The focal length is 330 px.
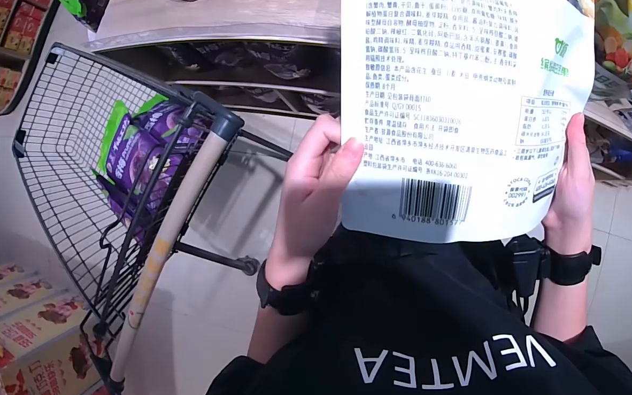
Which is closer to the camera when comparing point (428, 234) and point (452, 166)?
point (452, 166)

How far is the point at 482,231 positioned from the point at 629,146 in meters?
0.707

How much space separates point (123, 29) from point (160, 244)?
1.905 ft

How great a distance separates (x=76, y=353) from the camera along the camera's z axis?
114.8 centimetres

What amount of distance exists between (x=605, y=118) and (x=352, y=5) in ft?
2.046

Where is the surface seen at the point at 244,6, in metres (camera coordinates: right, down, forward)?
(-0.147, -0.374, 0.552)

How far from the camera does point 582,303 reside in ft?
0.826

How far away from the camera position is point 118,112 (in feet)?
2.395

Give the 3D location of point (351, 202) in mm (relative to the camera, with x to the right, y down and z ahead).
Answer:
(26, 4, 240)

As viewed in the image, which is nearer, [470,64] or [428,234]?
[470,64]

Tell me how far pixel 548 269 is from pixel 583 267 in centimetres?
3.9

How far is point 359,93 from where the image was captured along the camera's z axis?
205 mm

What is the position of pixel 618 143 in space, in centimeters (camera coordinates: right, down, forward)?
(71.2, -16.4, 53.3)

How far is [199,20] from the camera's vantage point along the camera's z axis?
1.905 ft

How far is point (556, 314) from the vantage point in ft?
0.852

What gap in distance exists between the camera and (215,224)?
4.592 ft

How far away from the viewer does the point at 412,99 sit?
0.191 metres

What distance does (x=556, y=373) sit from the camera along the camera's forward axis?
0.523ft

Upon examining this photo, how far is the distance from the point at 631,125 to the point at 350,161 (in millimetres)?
680

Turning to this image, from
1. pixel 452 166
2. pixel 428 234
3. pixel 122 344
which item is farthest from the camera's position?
pixel 122 344

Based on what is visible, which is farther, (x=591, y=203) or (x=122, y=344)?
(x=122, y=344)

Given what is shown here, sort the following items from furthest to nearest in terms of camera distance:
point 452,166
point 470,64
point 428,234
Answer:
point 428,234 → point 452,166 → point 470,64

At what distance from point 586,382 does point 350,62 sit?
0.906ft
